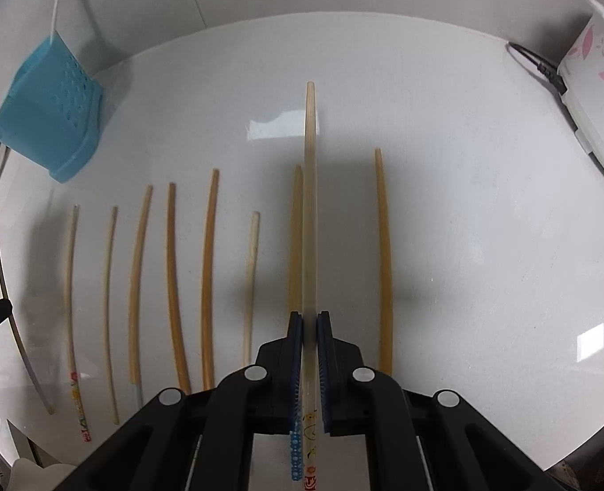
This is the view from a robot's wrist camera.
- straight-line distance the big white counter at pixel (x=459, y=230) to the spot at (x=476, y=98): 6.1 inches
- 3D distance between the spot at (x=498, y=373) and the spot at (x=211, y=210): 9.8 inches
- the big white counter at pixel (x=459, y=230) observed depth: 6.9 inches
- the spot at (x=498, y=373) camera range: 5.8 inches
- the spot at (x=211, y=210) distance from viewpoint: 7.6 inches
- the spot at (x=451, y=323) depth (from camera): 6.3 inches
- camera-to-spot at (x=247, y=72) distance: 9.1 inches
